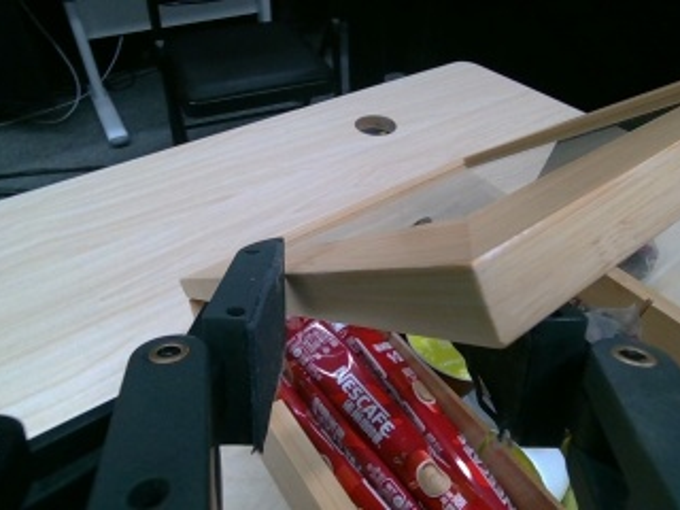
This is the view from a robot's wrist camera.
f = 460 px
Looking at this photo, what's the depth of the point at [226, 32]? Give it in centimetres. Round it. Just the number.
131
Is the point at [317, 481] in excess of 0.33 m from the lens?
no
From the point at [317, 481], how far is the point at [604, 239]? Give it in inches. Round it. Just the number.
6
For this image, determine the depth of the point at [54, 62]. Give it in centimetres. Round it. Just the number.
178
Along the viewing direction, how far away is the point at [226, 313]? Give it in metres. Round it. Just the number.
0.08
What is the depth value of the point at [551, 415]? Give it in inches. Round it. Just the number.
3
